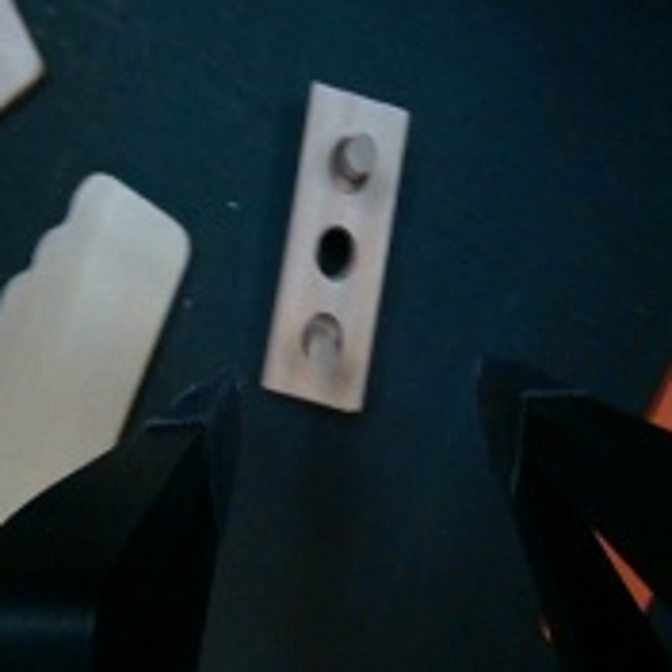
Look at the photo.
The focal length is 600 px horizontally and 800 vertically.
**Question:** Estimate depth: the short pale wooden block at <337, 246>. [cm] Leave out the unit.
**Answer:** 18.4

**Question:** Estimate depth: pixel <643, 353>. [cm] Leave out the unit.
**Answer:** 21.0

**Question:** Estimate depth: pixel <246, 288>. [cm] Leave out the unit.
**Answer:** 19.3

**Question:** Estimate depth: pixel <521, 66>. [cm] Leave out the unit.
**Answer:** 19.5

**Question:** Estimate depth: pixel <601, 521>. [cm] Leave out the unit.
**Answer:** 9.3

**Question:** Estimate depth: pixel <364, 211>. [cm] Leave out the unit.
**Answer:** 17.7

